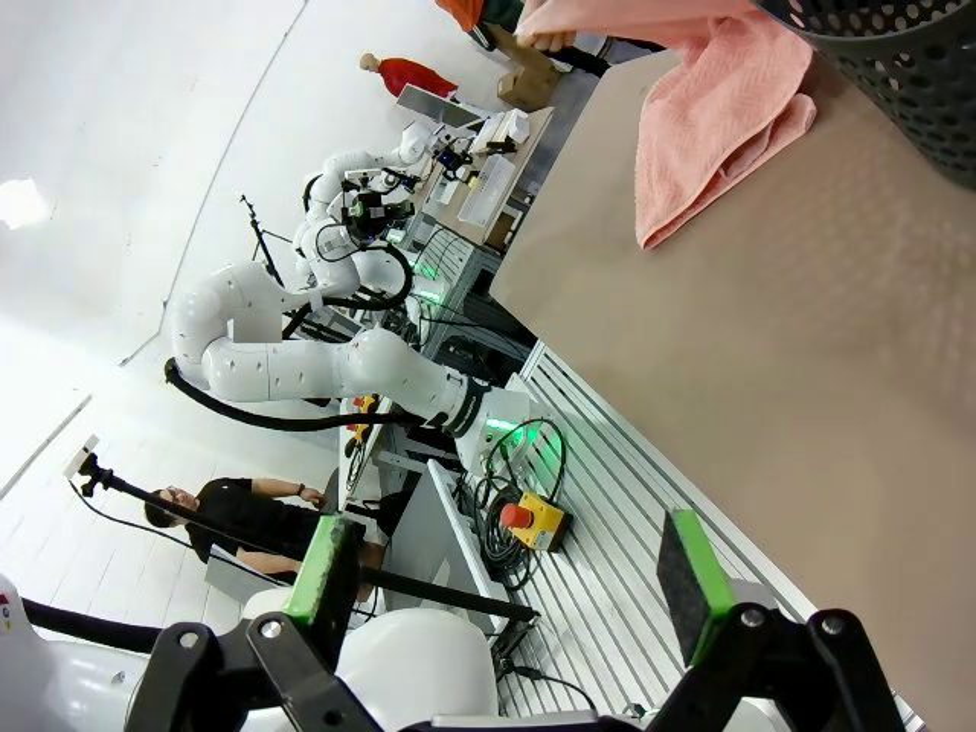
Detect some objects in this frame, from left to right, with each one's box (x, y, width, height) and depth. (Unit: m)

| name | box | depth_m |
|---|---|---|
| computer monitor | [384, 461, 125, 173] | 1.207 |
| cardboard box | [485, 210, 30, 45] | 2.022 |
| cardboard box | [497, 69, 63, 44] | 3.941 |

